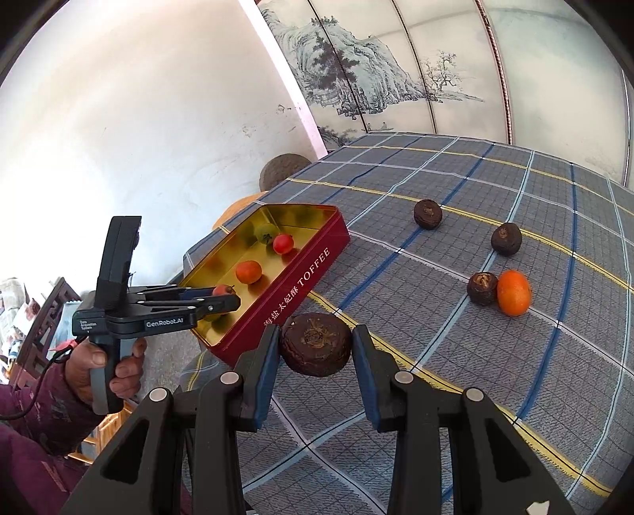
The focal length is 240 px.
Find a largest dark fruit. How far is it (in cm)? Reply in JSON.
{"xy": [316, 347], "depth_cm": 10.4}
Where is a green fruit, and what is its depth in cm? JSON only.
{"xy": [267, 231], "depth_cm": 38.3}
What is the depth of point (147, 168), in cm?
120.3
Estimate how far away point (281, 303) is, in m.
0.26
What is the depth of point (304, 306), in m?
0.28
